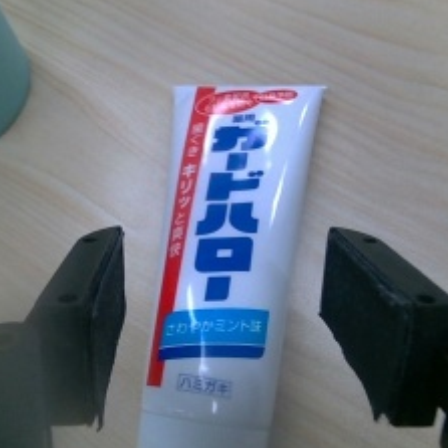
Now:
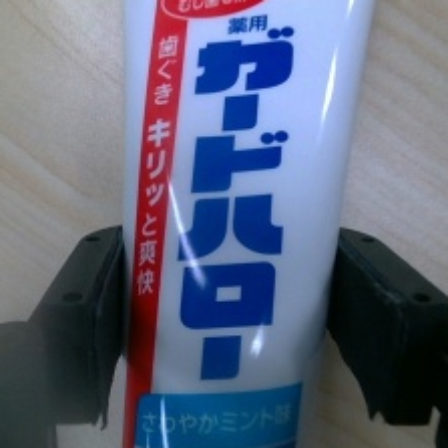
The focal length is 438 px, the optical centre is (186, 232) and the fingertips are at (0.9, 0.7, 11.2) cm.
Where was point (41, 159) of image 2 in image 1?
[106, 208]
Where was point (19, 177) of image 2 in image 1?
[90, 220]
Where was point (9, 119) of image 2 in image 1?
[86, 185]
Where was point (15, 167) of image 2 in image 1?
[88, 213]
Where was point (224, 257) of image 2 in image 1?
[222, 234]
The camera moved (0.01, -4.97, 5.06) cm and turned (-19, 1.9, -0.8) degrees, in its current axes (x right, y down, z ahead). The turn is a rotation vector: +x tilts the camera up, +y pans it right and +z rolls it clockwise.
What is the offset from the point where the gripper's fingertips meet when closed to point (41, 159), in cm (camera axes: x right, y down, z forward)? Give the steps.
Match in image 1: (106, 208)
Lens distortion: small
Without the rotation = (106, 208) rotated by (19, -1.9, 0.8) degrees = (85, 52)
Parallax in y = 52 - 159 = -107 px
Pixels from centre = 52 - 232 = -180 px
Depth = (focal length * move down - pixels from centre * move ahead) / parallax = (438 * (-4.97) - (-180) * 5.06) / (-107) = (-2176.86 - (-910.8)) / (-107) = -1266.06 / (-107) = 11.8 cm
Right of the camera = (x - centre x) * depth / focal length = (41 - 186) * 11.8 / 438 = -3.9 cm
Down from the camera = (y - centre y) * depth / focal length = (159 - 232) * 11.8 / 438 = -2.0 cm
From the fingertips = (right, down, depth) - fingertips = (-3.9, -2.0, 11.8) - (0.9, 0.7, 11.2) = (-4.8, -2.7, 0.6) cm
Would the fingertips close on that exact spot? no
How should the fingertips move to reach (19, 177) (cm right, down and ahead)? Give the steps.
Match in image 1: (90, 220)
Lens distortion: small
Without the rotation = (90, 220) rotated by (19, -1.9, 0.8) degrees = (69, 65)
Parallax in y = 65 - 177 = -112 px
Pixels from centre = 65 - 232 = -167 px
Depth = (focal length * move down - pixels from centre * move ahead) / parallax = (438 * (-4.97) - (-167) * 5.06) / (-112) = (-2176.86 - (-845.02)) / (-112) = -1331.84 / (-112) = 11.9 cm
Right of the camera = (x - centre x) * depth / focal length = (19 - 186) * 11.9 / 438 = -4.5 cm
Down from the camera = (y - centre y) * depth / focal length = (177 - 232) * 11.9 / 438 = -1.5 cm
From the fingertips = (right, down, depth) - fingertips = (-4.5, -1.5, 11.9) - (0.9, 0.7, 11.2) = (-5.4, -2.2, 0.7) cm
Would the fingertips close on that exact spot? no
